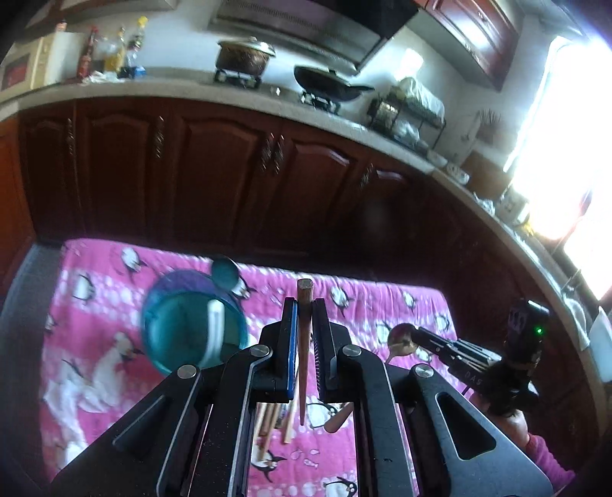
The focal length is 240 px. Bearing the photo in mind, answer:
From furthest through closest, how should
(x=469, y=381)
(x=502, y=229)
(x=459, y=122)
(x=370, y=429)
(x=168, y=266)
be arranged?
(x=459, y=122) → (x=502, y=229) → (x=168, y=266) → (x=469, y=381) → (x=370, y=429)

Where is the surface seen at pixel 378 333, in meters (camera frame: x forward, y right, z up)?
(0.445, 0.157, -0.172)

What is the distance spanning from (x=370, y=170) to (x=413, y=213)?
35.5 cm

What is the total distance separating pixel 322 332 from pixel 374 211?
1.108 meters

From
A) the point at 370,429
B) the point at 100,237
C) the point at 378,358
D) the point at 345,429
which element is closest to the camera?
the point at 370,429

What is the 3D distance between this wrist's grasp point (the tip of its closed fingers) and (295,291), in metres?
0.280

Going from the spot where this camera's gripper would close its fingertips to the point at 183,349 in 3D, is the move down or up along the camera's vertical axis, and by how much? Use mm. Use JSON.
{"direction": "down", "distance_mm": 83}

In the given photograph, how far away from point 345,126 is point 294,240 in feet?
1.877

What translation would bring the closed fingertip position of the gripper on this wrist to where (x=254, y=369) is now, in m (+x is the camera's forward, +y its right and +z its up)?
(-0.059, -0.016, -0.006)

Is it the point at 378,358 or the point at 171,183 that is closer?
the point at 378,358

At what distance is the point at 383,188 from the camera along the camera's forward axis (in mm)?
1036

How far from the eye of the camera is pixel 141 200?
0.753 m

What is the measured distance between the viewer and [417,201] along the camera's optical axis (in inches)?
43.36

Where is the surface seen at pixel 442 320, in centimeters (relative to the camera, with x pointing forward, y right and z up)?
(50.6, 35.7, -18.1)

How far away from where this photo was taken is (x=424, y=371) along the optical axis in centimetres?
6.4

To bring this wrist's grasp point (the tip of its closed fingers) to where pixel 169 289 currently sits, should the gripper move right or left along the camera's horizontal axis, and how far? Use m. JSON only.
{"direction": "left", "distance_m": 0.149}

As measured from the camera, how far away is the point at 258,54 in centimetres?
65.2

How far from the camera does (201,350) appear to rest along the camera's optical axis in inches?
9.43

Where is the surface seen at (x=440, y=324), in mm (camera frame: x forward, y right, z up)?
(500, 347, -186)

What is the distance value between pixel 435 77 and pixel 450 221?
1130 mm

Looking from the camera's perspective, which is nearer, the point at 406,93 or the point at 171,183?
the point at 171,183

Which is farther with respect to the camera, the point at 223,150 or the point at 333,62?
the point at 333,62

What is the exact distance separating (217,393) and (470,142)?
1868mm

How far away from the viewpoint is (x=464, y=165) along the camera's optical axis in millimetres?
1274

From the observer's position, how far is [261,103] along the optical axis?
0.647 metres

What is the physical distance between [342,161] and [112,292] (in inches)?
34.53

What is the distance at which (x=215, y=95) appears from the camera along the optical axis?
0.585 meters
